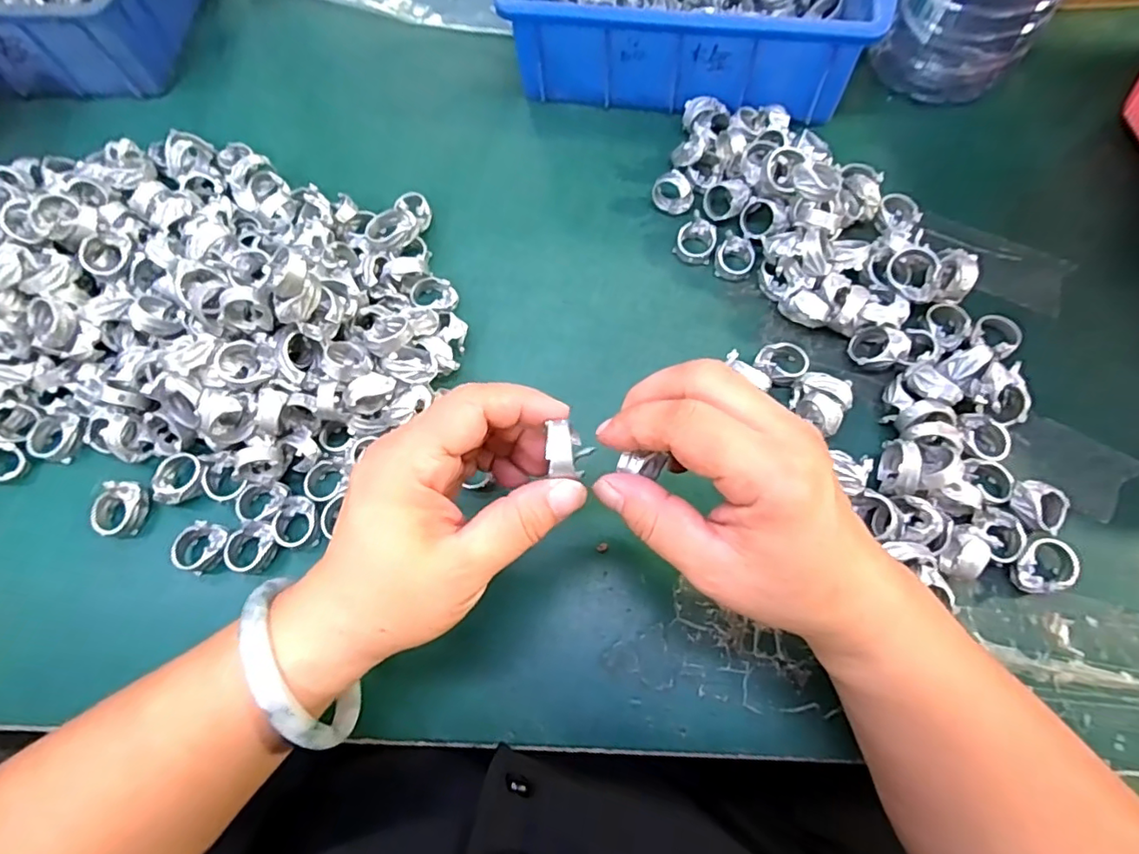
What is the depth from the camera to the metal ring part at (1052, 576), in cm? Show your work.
Edge pixels: (1010, 568), (1081, 568)
True size across the view ≈ 3.4 cm
Apparent size = 1081 - 1010 = 71 px
Focal length ≈ 570 px
Depth = focal length * true size / apparent size = 570 * 3.4 / 71 = 27.3 cm
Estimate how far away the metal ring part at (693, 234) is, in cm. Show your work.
Edge pixels: (711, 222), (682, 260)
True size across the view ≈ 3.0 cm
Apparent size = sqrt((711 - 682)^2 + (260 - 222)^2) = 48 px
Depth = focal length * true size / apparent size = 570 * 3.0 / 48 = 35.6 cm
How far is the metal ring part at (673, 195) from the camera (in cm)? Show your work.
Edge pixels: (673, 169), (673, 215)
True size across the view ≈ 3.0 cm
Apparent size = 215 - 169 = 46 px
Depth = focal length * true size / apparent size = 570 * 3.0 / 46 = 37.2 cm
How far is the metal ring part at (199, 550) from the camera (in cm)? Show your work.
Edge pixels: (171, 546), (225, 546)
True size across the view ≈ 2.8 cm
Apparent size = 225 - 171 = 54 px
Depth = focal length * true size / apparent size = 570 * 2.8 / 54 = 29.6 cm
